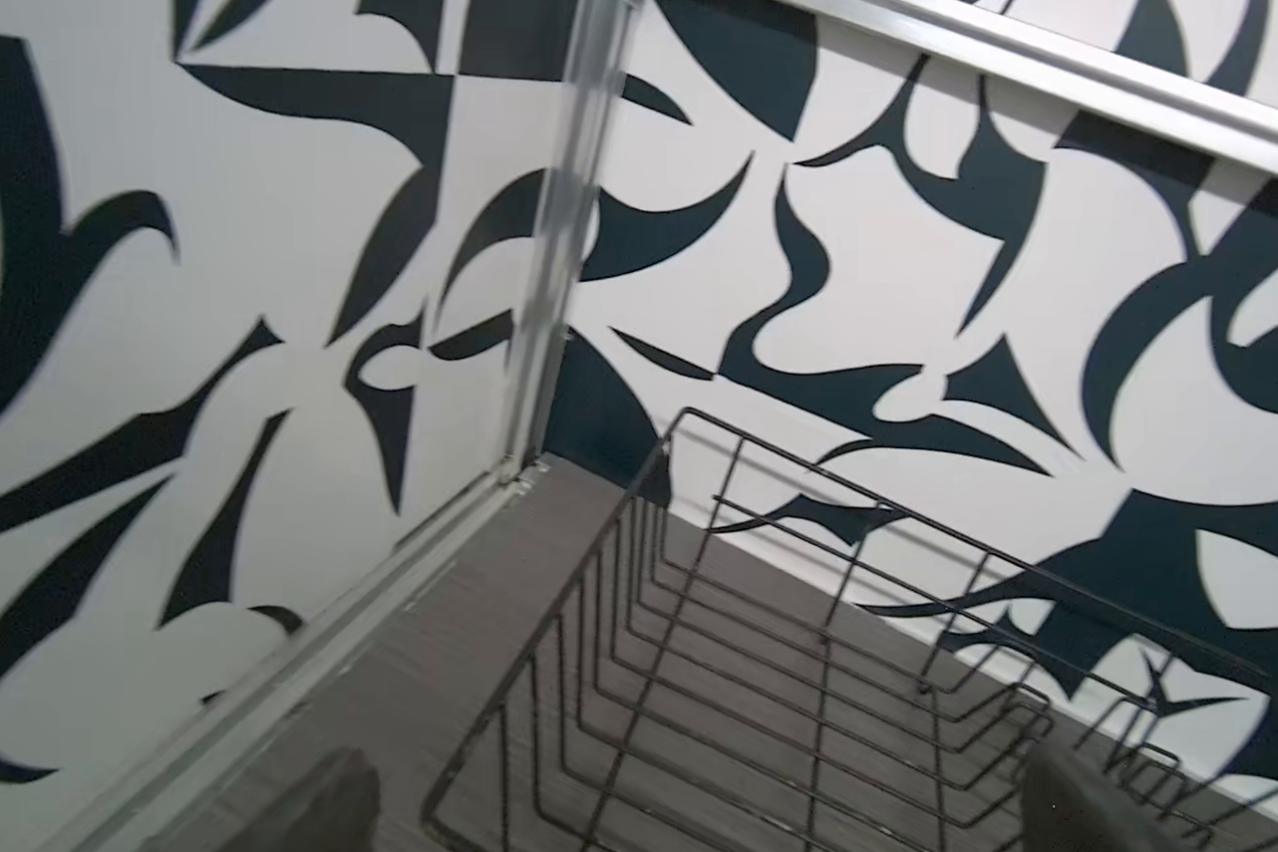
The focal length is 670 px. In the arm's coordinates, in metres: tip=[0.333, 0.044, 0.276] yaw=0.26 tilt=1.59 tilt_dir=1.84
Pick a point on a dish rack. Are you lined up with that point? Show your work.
Dish rack: at (736, 771)
Going straight down, the gripper lands: below the picture
Gap right in the picture ~ 0.111 m
Gap up in the picture ~ 0.208 m
Picture right, in the arm's axes = (cos(yaw), sin(yaw)) = (cos(0.26), sin(0.26)) = (0.966, 0.257)
Picture up, in the arm's axes = (-sin(yaw), cos(yaw)) = (-0.257, 0.966)
Move = gap right * picture right + gap up * picture up = 0.111 * (0.966, 0.257) + 0.208 * (-0.257, 0.966) = (0.054, 0.229) m
New position = tip + move = (0.333, 0.044) + (0.054, 0.229) = (0.387, 0.273) m
Length of the move = sqrt(0.054**2 + 0.229**2) = 0.235 m
Lined up (within 0.02 m)? 0.235 >= 0.02, so no
